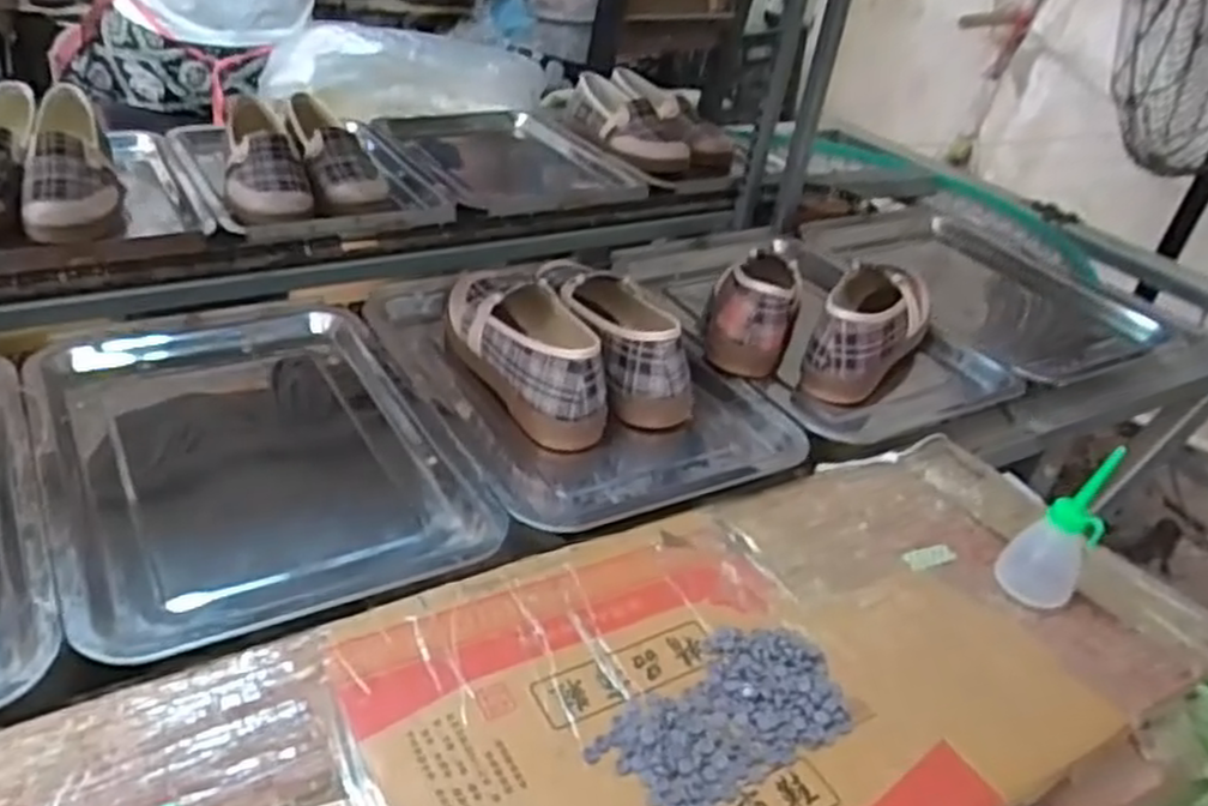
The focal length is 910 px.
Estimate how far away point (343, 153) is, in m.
1.06
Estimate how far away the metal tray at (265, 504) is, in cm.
65.9
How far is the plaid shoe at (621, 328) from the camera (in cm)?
80.7
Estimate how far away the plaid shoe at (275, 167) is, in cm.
103.7
